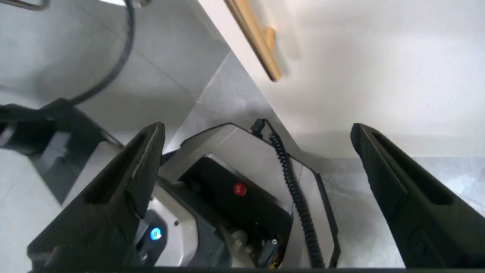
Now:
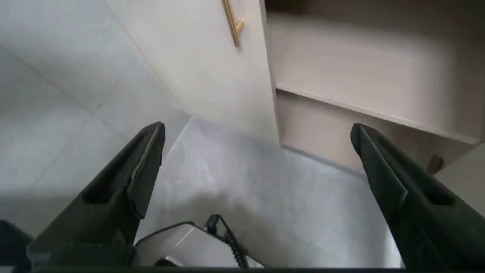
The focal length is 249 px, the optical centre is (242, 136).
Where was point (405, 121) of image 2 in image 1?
out of view
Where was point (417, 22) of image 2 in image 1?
out of view
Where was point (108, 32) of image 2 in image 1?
out of view
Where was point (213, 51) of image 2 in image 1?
out of view
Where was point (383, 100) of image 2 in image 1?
out of view
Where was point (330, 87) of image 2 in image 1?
out of view
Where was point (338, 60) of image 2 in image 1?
out of view
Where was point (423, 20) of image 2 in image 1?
out of view
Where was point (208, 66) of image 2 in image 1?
out of view
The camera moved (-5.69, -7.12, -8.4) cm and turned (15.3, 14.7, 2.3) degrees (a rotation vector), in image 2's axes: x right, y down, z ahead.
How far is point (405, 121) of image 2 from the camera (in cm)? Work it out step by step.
Same point in image 1: out of view, so can't triangulate
Depth ≈ 47.6 cm
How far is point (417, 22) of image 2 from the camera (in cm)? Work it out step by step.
Same point in image 1: out of view, so can't triangulate
Depth ≈ 57.5 cm
